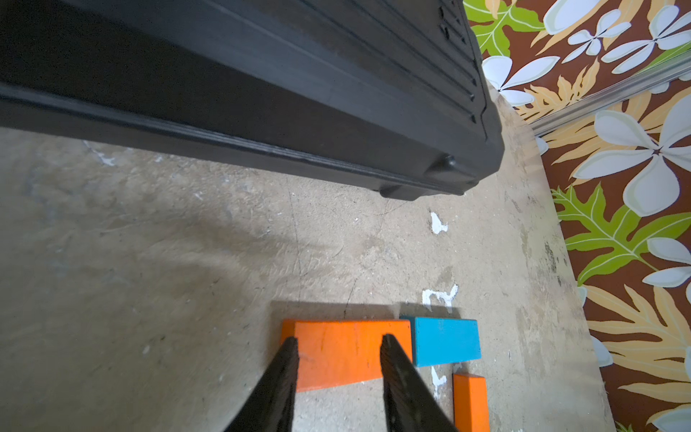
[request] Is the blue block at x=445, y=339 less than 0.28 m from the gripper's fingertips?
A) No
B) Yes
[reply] B) Yes
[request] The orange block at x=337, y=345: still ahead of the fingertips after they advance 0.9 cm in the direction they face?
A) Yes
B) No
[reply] A) Yes
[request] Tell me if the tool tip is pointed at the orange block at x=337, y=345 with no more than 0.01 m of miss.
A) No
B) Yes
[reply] A) No
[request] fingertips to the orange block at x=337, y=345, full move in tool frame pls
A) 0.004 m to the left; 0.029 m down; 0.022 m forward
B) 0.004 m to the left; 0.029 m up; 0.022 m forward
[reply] A) 0.004 m to the left; 0.029 m down; 0.022 m forward
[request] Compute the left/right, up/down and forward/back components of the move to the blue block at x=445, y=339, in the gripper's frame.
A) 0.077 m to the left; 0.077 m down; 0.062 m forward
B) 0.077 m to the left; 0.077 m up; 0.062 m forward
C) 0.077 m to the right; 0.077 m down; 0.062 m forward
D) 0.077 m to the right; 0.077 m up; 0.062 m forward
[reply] C) 0.077 m to the right; 0.077 m down; 0.062 m forward
